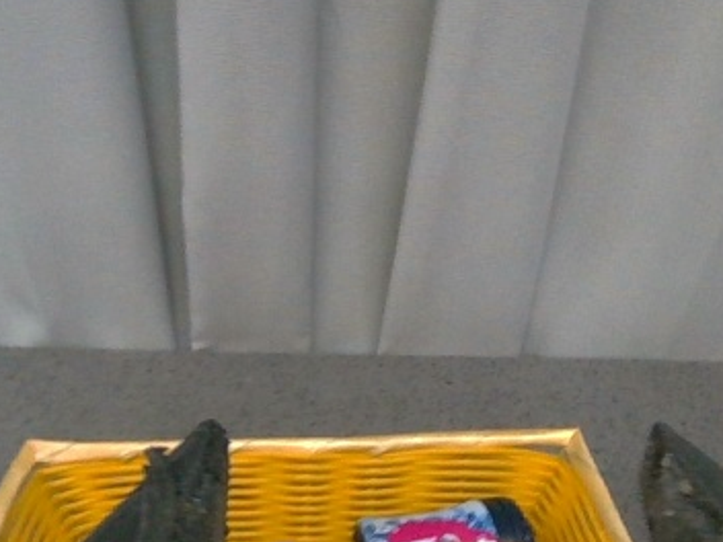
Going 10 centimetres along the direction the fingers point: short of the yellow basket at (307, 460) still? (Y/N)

Y

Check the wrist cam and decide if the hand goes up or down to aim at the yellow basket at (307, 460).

down

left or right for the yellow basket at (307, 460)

left

